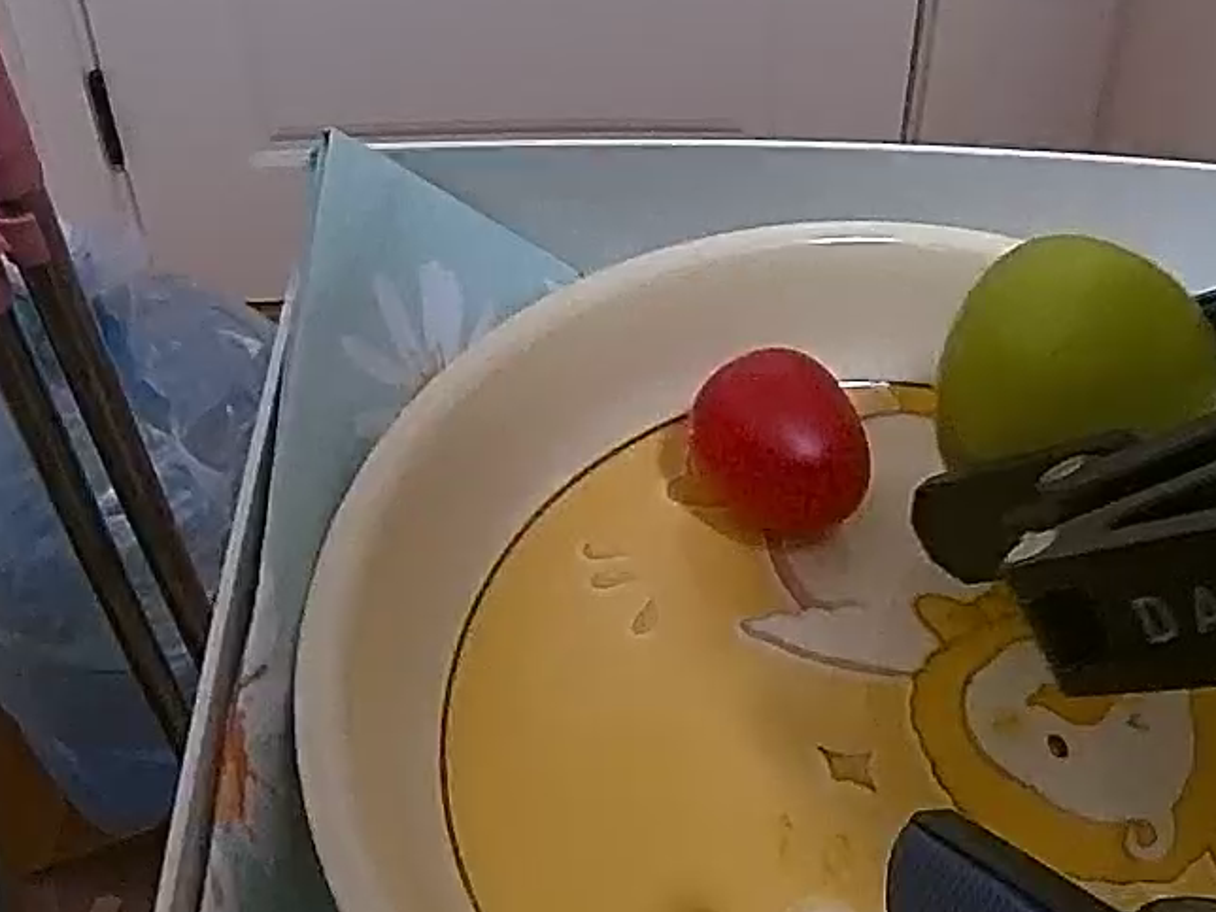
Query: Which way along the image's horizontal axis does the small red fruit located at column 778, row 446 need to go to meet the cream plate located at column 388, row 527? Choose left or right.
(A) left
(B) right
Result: A
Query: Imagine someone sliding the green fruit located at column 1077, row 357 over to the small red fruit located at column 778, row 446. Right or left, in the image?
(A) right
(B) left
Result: B
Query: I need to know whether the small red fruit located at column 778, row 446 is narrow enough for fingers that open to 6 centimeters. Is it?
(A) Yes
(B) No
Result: A
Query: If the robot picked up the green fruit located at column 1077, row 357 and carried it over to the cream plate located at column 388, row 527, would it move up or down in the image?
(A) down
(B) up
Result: A
